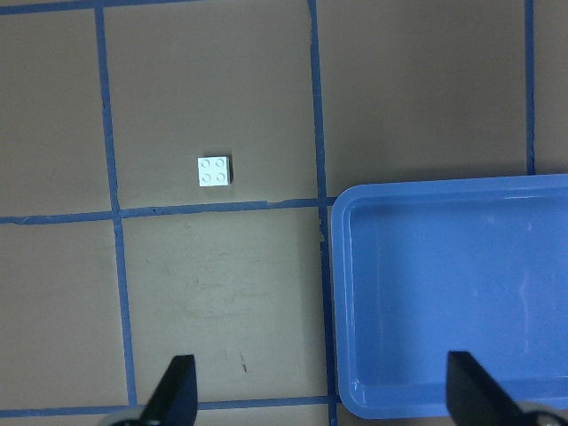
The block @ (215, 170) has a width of 0.039 m.
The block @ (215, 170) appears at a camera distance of 0.475 m.
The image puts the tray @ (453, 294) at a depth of 0.482 m.
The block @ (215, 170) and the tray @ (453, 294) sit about 0.312 m from each other.
